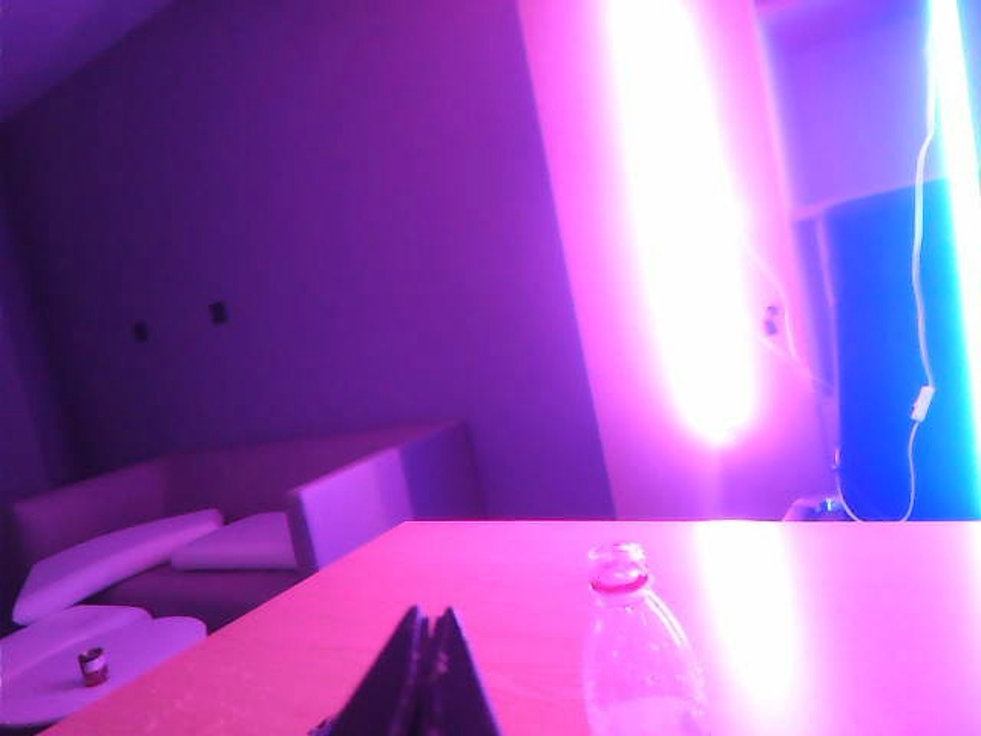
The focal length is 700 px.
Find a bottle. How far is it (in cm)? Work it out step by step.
Position in the image: (641, 673)
Edge pixels: (587, 639), (685, 639)
Span in pixels = 685 - 587 = 98 px
True span ≈ 5.3 cm
Distance from the camera = focal length · true span / span in pixels = 700 · 5.3 / 98 = 37.9 cm
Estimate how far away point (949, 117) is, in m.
1.124
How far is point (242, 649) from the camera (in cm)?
92.0
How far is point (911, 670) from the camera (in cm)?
58.1
